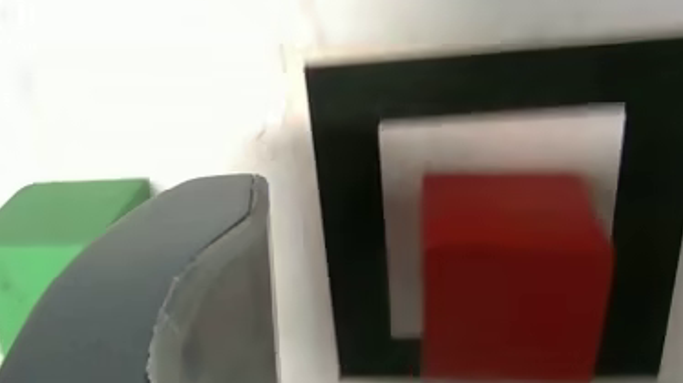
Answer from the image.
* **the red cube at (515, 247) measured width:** 4.1 centimeters
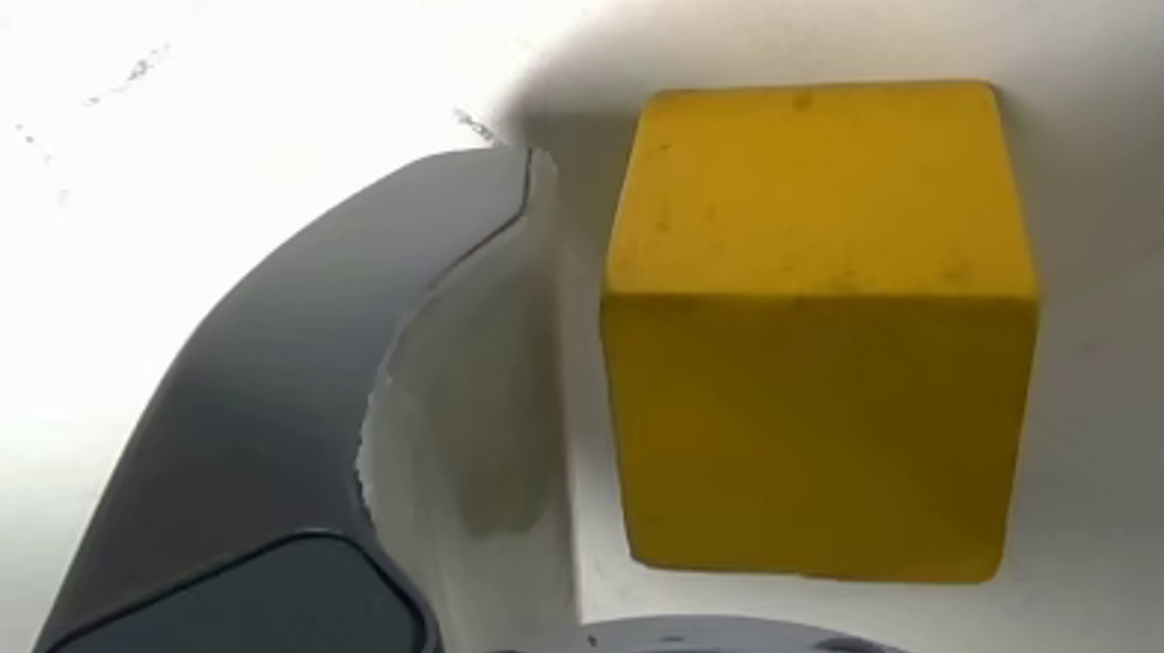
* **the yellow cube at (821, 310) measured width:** 3.9 centimeters
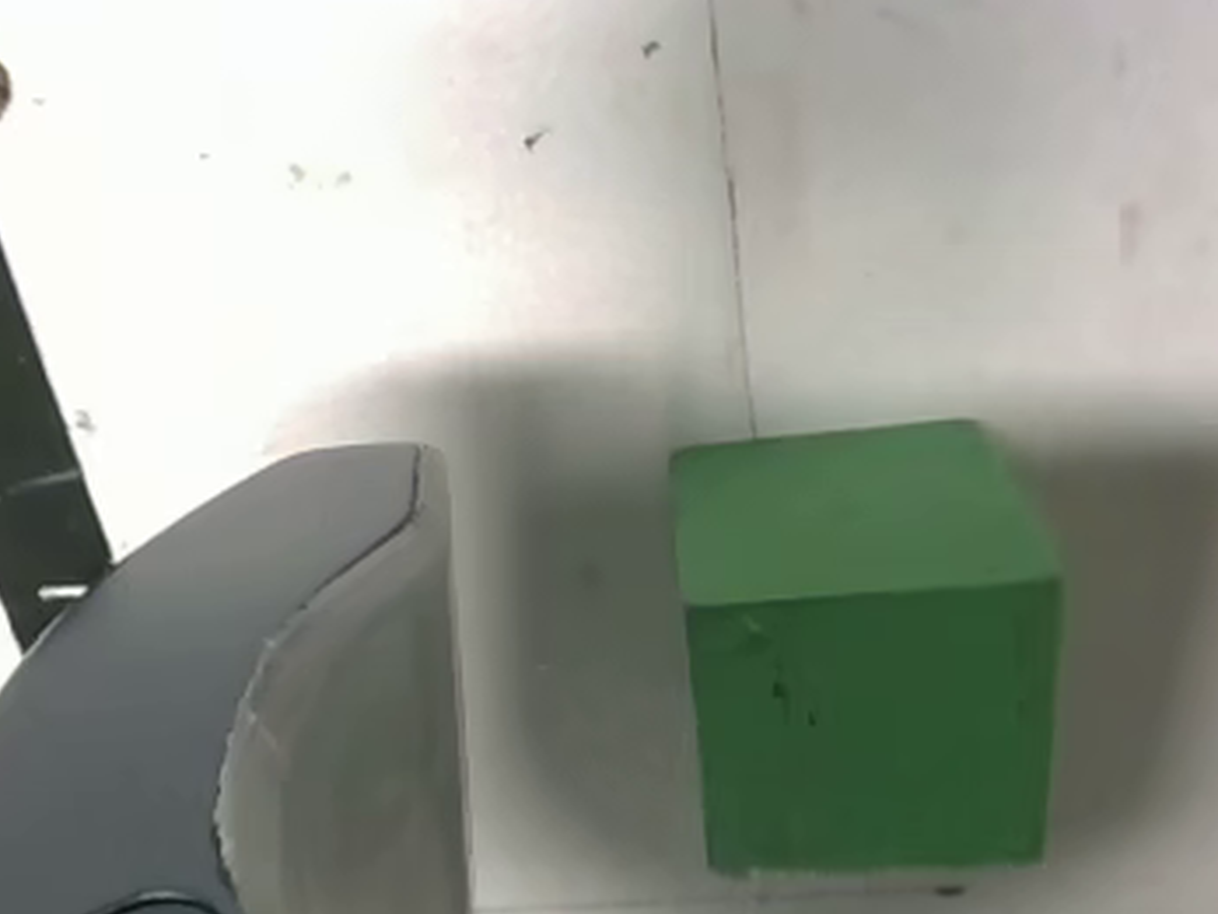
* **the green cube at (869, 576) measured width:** 3.8 centimeters
